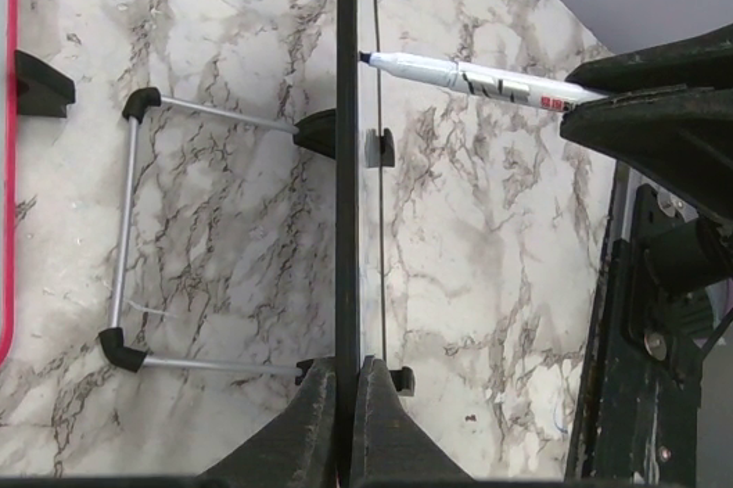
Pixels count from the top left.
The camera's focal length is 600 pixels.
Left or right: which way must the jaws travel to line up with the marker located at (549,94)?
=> Right
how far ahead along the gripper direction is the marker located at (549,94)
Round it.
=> 10 cm
